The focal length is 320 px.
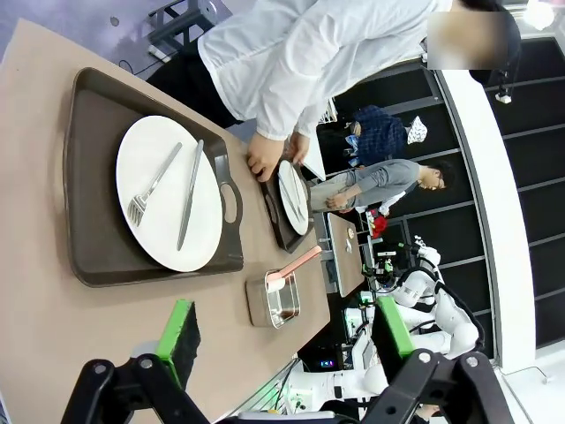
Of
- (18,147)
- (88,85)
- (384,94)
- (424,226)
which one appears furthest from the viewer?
(384,94)

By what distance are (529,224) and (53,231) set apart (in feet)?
15.82

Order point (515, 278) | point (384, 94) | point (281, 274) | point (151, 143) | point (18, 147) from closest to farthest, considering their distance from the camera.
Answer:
point (18, 147) < point (151, 143) < point (281, 274) < point (515, 278) < point (384, 94)

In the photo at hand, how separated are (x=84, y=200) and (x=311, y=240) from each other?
3.110 feet

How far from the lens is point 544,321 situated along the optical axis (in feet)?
10.46

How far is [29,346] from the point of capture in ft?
0.76

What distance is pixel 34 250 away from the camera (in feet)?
0.88

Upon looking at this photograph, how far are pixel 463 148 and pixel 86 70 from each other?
4.83 metres

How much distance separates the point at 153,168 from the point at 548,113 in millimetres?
5289

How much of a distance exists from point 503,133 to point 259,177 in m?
4.46

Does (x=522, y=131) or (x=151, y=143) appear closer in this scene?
(x=151, y=143)

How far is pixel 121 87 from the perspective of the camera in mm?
404

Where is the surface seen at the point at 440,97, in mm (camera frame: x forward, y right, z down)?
(4368, 2472, -1865)

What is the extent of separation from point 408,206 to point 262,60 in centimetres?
426.1

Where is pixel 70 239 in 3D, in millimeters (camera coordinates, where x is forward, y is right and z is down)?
(303, -236, 25)

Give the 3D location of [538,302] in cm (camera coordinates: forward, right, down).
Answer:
(327.3, 349.8, 116.9)

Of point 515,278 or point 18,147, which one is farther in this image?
point 515,278

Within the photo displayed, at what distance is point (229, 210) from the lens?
68.1cm

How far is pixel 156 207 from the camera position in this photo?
0.46m

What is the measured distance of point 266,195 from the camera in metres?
0.88

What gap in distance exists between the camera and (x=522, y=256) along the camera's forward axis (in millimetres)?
3460

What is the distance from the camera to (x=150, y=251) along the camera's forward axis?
0.42 m

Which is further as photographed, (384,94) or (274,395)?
(384,94)
